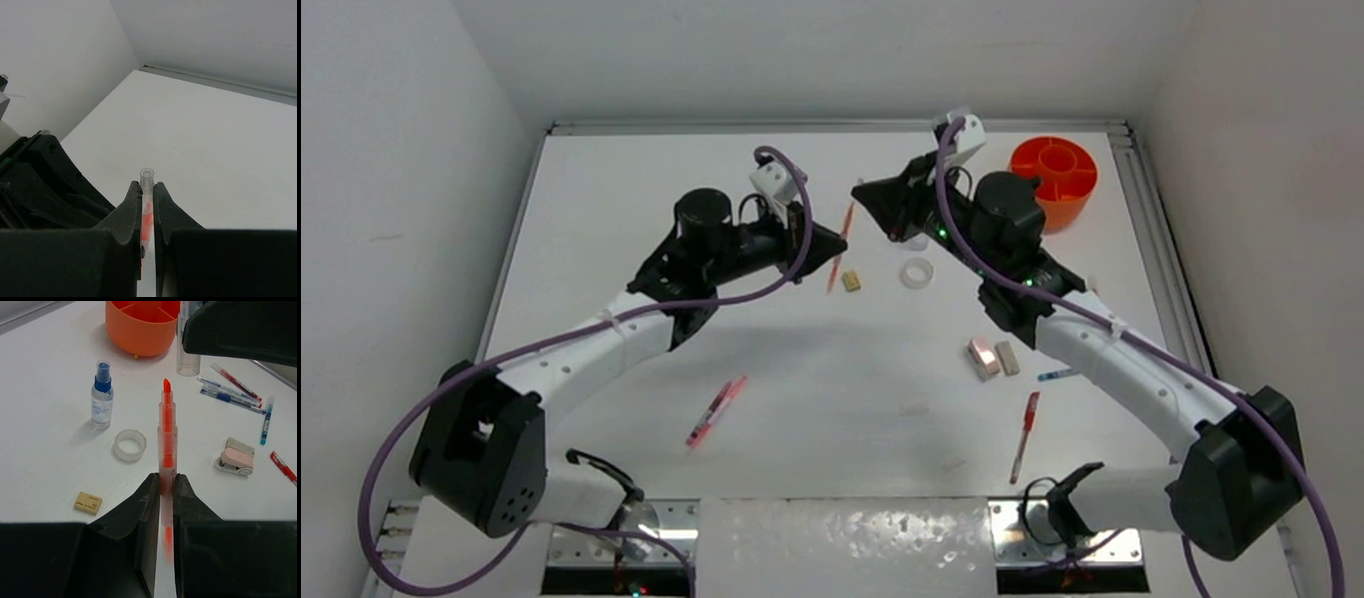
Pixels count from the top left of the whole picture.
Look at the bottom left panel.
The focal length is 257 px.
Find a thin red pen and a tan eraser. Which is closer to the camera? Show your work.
Thin red pen: pixel (167, 435), depth ~ 12.5 cm
Tan eraser: pixel (88, 503), depth ~ 34.7 cm
Comparison: 12.5 < 34.7
Closer to the camera: thin red pen
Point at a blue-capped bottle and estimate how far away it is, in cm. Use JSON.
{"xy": [101, 396], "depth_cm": 35.7}
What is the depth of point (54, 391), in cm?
43.5
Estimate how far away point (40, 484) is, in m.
0.35
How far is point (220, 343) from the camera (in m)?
0.09
